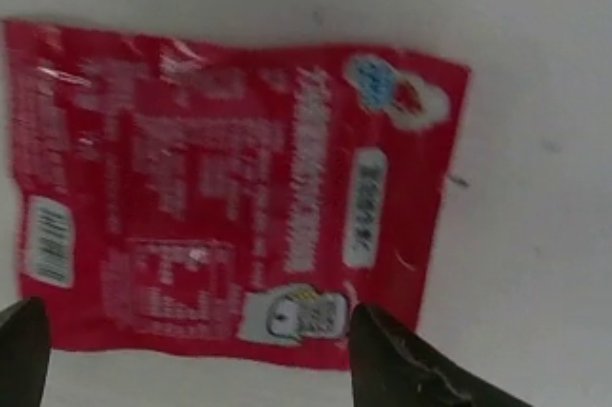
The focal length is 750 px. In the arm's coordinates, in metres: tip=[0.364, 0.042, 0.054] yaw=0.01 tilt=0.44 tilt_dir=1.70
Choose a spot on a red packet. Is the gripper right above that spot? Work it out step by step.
Red packet: at (221, 196)
Spot straight below the gripper: (210, 243)
Error right in the picture ≈ 0.003 m
Error up in the picture ≈ 0.012 m
Picture right, in the arm's axes = (cos(yaw), sin(yaw)) = (cos(0.01), sin(0.01)) = (1.000, 0.010)
Picture up, in the arm's axes = (-sin(yaw), cos(yaw)) = (-0.010, 1.000)
Move = error right * picture right + error up * picture up = 0.003 * (1.000, 0.010) + 0.012 * (-0.010, 1.000) = (0.003, 0.012) m
New position = tip + move = (0.364, 0.042) + (0.003, 0.012) = (0.367, 0.054) m
Length of the move = sqrt(0.003^2 + 0.012^2) = 0.012 m
Lined up (within 0.02 m)? 0.012 < 0.02, so yes
